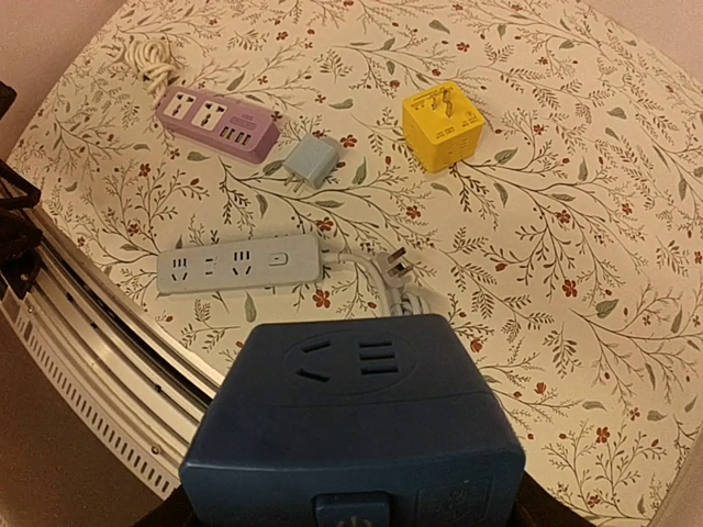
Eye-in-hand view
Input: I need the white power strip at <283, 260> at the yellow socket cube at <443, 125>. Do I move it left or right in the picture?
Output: right
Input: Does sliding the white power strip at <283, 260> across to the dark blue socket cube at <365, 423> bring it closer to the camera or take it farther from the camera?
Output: closer
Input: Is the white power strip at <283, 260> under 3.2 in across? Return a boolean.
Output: True
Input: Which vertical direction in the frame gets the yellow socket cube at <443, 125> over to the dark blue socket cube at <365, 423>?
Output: down
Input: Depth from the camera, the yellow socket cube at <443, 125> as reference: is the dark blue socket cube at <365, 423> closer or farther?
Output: closer
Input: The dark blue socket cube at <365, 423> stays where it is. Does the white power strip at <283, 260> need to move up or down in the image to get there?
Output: down
